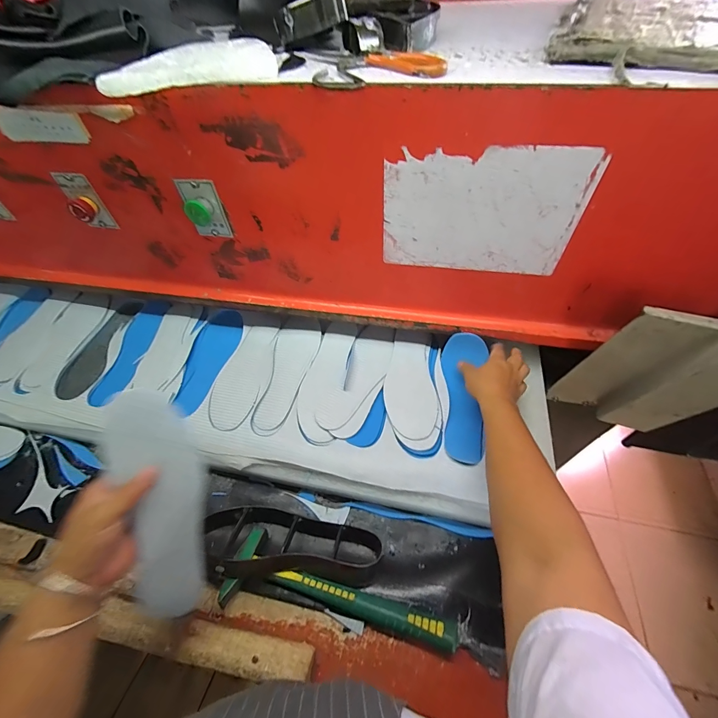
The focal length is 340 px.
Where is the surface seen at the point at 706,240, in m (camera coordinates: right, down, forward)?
(0.432, -0.147, 0.417)

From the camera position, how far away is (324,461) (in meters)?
0.53

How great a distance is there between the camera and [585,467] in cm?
162.5

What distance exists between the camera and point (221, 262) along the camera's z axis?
593 mm

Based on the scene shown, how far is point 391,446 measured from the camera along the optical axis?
20.99 inches

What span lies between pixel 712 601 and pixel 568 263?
5.394 feet

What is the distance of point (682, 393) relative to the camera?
478 millimetres

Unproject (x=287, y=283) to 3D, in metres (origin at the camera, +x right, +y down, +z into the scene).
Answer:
(-0.128, -0.136, 0.604)

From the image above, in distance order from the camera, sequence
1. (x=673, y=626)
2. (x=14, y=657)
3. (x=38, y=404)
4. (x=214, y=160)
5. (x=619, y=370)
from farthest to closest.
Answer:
(x=673, y=626), (x=38, y=404), (x=619, y=370), (x=214, y=160), (x=14, y=657)

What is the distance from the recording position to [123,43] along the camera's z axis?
1.526ft

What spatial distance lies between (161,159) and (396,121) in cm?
33.1

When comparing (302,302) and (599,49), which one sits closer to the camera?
(599,49)

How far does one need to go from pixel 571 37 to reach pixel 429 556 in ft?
2.17

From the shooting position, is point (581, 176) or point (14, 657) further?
point (581, 176)

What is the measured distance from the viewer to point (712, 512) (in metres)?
1.39

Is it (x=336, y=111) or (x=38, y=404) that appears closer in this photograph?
(x=336, y=111)

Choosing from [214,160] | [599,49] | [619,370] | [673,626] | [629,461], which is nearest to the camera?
[599,49]

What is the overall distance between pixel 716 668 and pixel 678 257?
158.1 centimetres

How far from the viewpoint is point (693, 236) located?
1.370 ft

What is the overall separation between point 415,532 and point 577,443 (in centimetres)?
56.0

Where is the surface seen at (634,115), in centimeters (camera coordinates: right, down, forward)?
(27.2, -24.0, 33.1)

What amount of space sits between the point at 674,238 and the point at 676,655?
1569 millimetres

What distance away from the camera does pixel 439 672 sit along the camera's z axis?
0.40 metres
